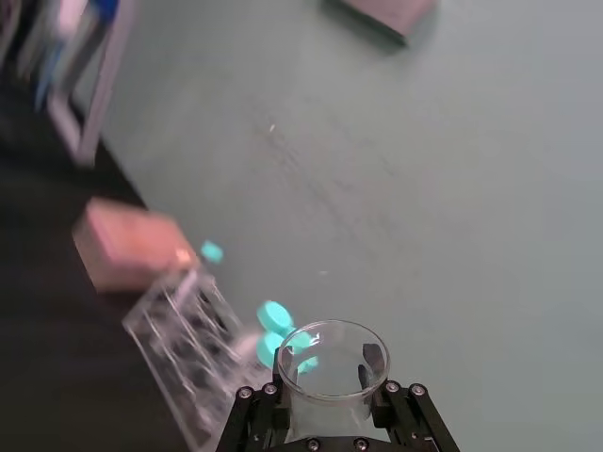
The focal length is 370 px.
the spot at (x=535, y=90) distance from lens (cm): 62
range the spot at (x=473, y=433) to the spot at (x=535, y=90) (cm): 57
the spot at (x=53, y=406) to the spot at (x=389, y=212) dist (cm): 56
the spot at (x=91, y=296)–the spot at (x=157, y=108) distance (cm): 77
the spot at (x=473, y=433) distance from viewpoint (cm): 57
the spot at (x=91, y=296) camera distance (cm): 36
